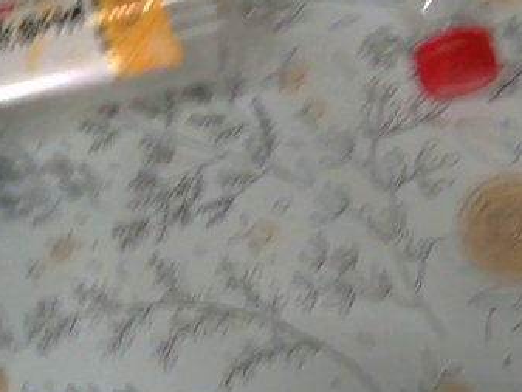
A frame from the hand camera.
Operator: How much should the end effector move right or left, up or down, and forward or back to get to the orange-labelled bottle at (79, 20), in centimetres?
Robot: 7.2 centimeters left, 2.3 centimeters up and 15.8 centimeters forward to get there.
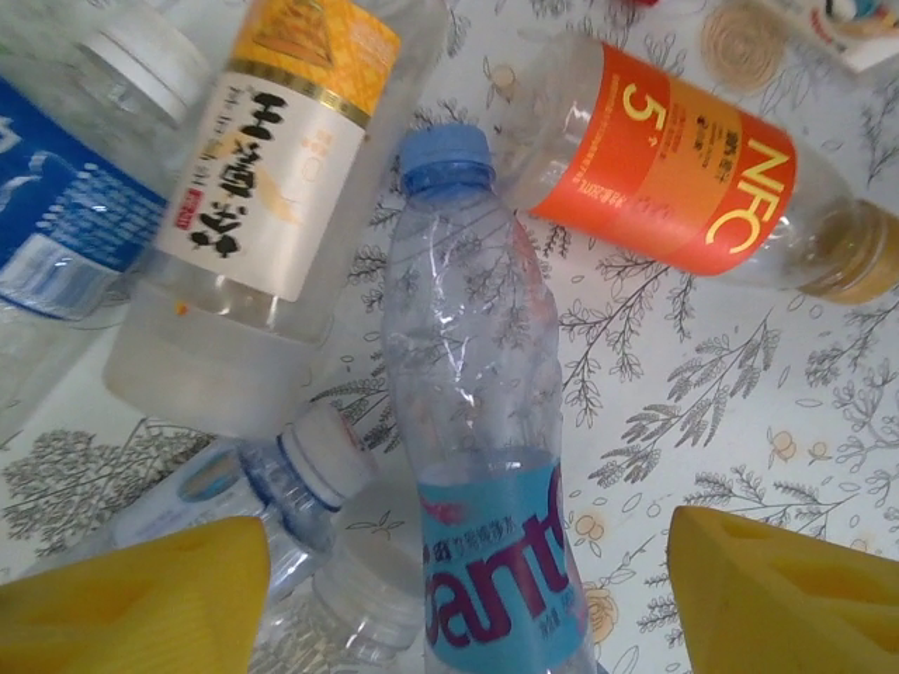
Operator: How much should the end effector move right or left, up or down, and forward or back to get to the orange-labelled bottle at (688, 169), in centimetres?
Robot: 7.0 centimeters right, 4.6 centimeters up and 10.3 centimeters forward to get there.
